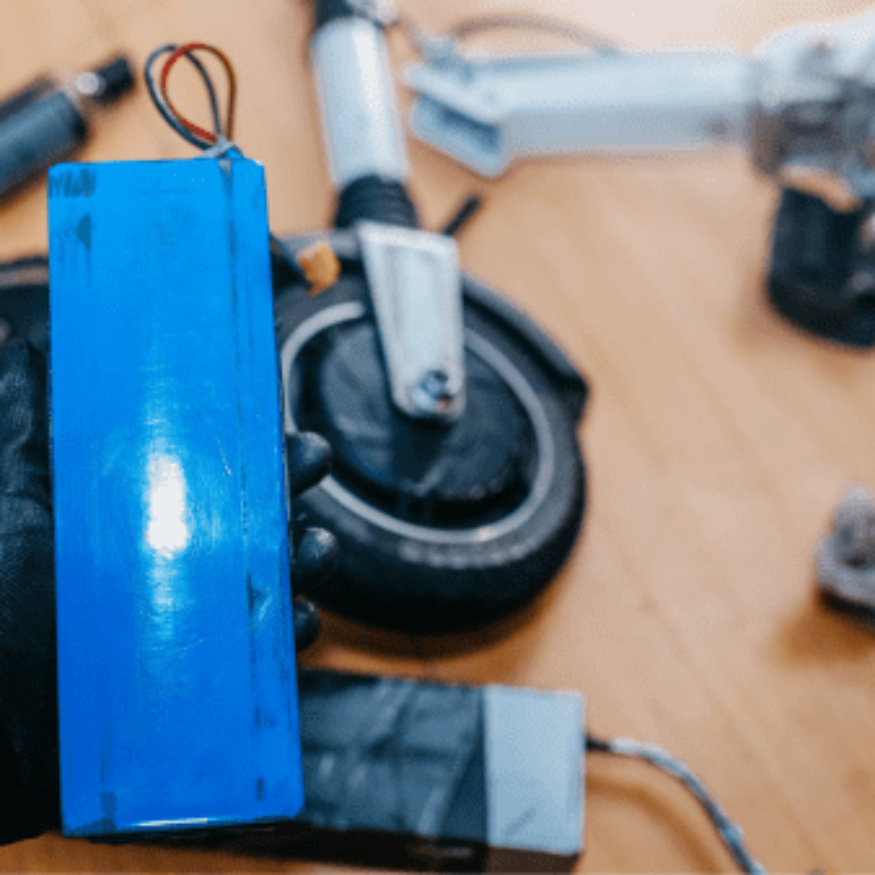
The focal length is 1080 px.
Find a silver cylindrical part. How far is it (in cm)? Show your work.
Position in the image: (358, 102)
Edge pixels: (343, 19), (371, 174)
Span in the image = √((371 − 343)² + (174 − 19)²) = 158 px
Actual span ≈ 8.9 cm
Depth = focal length × actual span ÷ span in the image = 1080 × 8.9 ÷ 158 = 60.8 cm
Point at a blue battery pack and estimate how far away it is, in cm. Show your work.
Position in the image: (166, 500)
Edge pixels: (156, 164), (182, 827)
Span in the image = √((182 − 156)² + (827 − 164)²) = 664 px
Actual span ≈ 21.9 cm
Depth = focal length × actual span ÷ span in the image = 1080 × 21.9 ÷ 664 = 35.6 cm
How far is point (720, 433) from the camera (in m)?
0.586
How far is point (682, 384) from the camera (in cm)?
59.9
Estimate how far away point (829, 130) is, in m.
0.646
